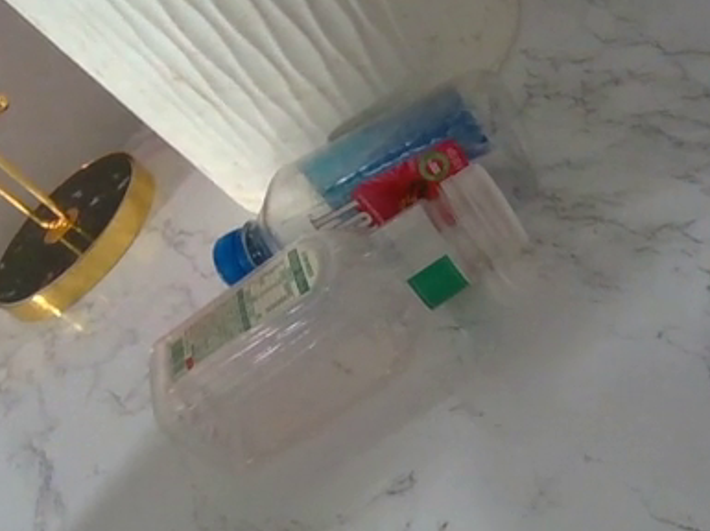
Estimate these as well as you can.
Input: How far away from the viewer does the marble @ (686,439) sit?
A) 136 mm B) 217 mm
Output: B
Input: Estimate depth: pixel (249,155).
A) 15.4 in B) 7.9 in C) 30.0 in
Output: A
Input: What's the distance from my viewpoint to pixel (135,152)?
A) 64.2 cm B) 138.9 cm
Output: A
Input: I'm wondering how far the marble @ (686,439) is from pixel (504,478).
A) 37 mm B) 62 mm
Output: B
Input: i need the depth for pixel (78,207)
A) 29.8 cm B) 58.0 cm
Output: B
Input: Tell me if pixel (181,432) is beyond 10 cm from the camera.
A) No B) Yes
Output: B
